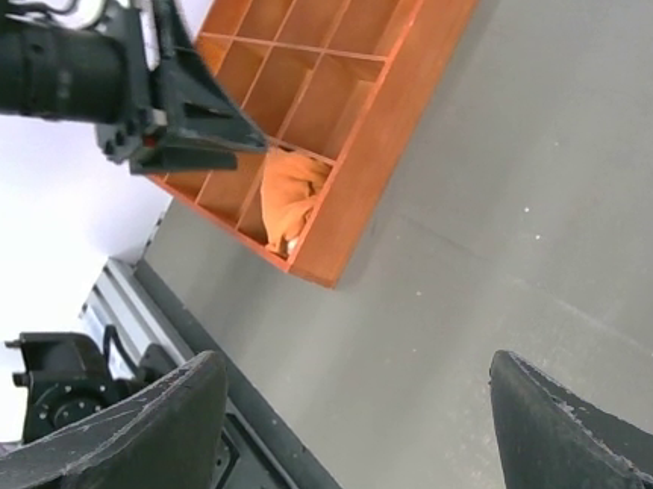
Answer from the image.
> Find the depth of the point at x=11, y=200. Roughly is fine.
28 in, roughly.
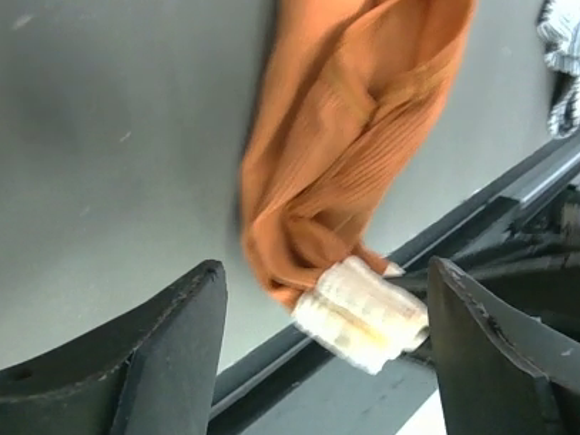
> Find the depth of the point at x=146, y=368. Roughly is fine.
3 in, roughly.
